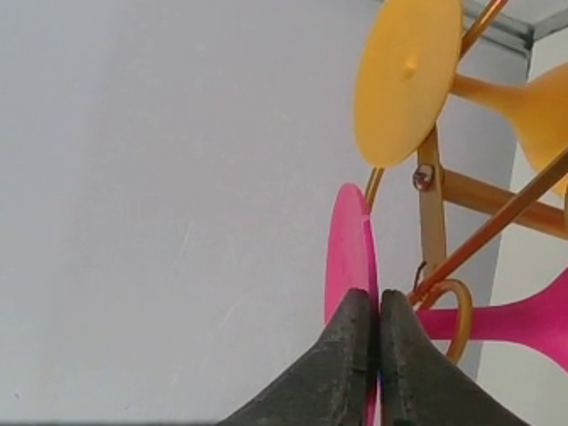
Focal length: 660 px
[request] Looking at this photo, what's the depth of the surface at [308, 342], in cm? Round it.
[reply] Roughly 71 centimeters.
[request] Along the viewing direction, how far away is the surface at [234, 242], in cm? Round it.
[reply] Around 70 centimeters.
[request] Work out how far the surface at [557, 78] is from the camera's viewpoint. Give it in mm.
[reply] Close to 253 millimeters.
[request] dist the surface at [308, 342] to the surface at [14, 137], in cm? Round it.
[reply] 35 centimeters
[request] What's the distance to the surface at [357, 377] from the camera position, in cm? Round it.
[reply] Approximately 9 centimeters.
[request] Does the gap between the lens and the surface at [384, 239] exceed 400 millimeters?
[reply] yes
